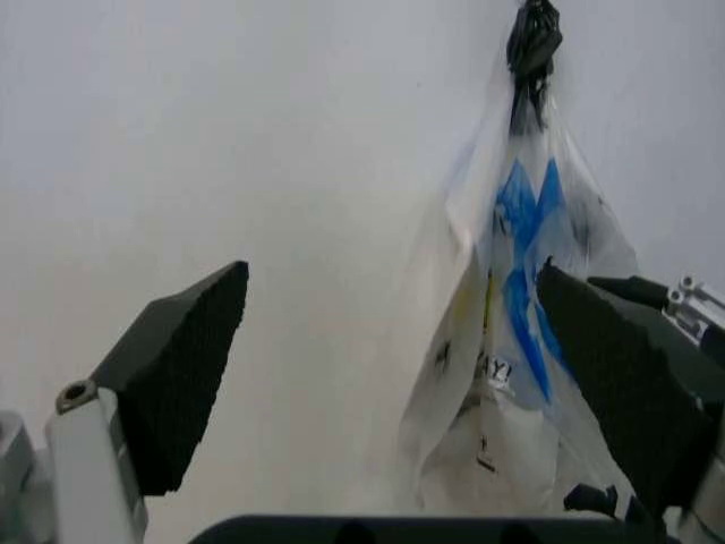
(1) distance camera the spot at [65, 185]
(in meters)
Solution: 0.410 meters
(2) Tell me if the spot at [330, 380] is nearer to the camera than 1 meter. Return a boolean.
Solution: true
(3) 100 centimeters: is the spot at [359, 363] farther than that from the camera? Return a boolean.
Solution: false
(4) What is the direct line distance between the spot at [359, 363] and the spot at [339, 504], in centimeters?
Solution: 16.0 centimeters
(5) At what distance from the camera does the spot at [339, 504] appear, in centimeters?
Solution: 51.0 centimeters
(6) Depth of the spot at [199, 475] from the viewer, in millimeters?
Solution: 482 millimeters
